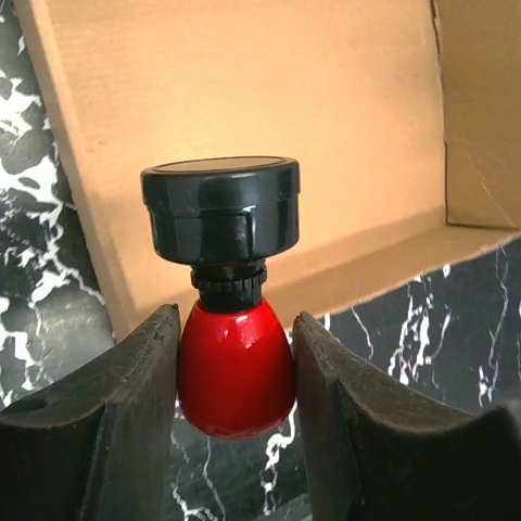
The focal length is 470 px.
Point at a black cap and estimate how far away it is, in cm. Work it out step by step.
Location: (221, 200)
Edges: (153, 238), (298, 231)
Size in pixels = sqrt((298 - 153)^2 + (238 - 231)^2) = 145 px
True size ≈ 3.6 cm
Distance from the camera = focal length * true size / size in pixels = 470 * 3.6 / 145 = 11.7 cm
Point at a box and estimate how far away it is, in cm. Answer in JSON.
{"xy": [375, 89], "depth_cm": 30.0}
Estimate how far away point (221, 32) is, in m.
0.249
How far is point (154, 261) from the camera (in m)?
0.252
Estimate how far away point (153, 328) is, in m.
0.123
